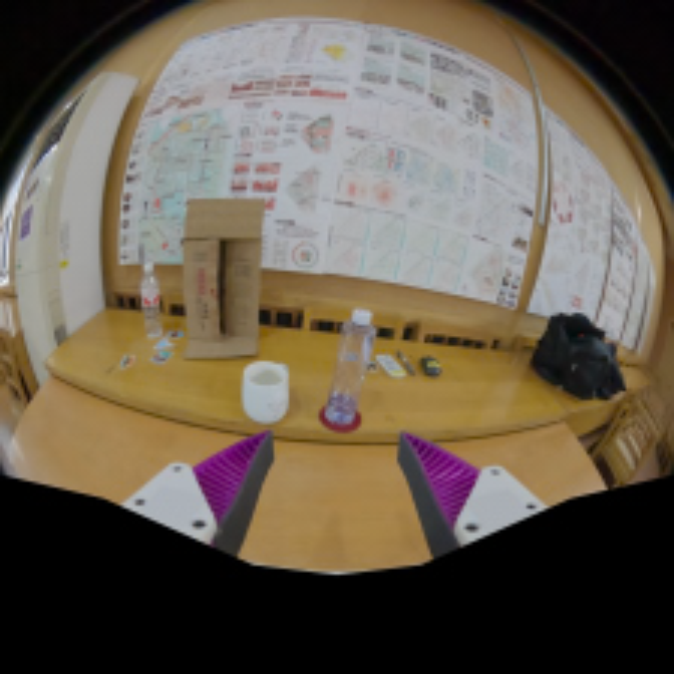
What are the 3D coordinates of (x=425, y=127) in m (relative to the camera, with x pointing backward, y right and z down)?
(-0.638, 0.300, -0.706)

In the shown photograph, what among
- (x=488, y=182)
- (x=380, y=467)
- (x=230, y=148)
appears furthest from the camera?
(x=488, y=182)

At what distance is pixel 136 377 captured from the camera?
50.3 cm

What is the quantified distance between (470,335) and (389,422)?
65.8 cm

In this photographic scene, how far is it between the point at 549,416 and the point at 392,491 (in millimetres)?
612

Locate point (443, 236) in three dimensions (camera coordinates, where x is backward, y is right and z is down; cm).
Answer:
(-81.6, 36.9, -34.7)

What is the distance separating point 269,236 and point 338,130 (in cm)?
42.0

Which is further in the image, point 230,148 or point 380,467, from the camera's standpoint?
point 230,148

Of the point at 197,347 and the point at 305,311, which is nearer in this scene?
the point at 197,347

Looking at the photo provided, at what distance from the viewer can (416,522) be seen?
0.37m

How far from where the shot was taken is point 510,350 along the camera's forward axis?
103.0cm

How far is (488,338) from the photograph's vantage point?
1010mm

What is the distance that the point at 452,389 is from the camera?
69.3cm

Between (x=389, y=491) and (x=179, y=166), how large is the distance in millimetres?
1115

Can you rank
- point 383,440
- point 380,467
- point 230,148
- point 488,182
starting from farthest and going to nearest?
point 488,182 → point 230,148 → point 383,440 → point 380,467

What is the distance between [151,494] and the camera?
0.218 ft

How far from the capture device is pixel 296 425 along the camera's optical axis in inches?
19.55

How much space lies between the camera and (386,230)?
80.1cm

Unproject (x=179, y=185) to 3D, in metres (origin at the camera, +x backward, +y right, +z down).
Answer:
(-0.668, -0.547, -0.521)

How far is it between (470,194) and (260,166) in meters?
0.72

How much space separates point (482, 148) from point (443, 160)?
203mm

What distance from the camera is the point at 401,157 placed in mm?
693

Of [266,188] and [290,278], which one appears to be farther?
[290,278]
